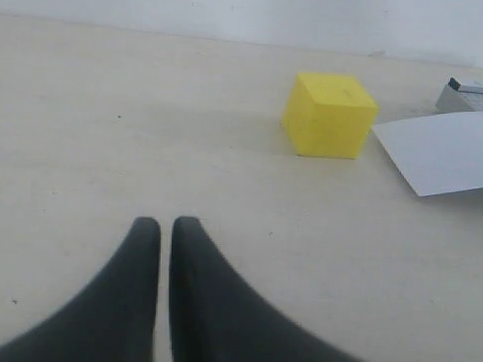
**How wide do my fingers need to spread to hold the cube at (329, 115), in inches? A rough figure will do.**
3 inches, roughly.

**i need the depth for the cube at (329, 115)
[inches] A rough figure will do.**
18 inches or so.

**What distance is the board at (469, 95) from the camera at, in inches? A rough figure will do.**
22 inches.

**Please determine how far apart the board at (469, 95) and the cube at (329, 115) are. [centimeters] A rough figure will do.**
That's roughly 22 centimeters.

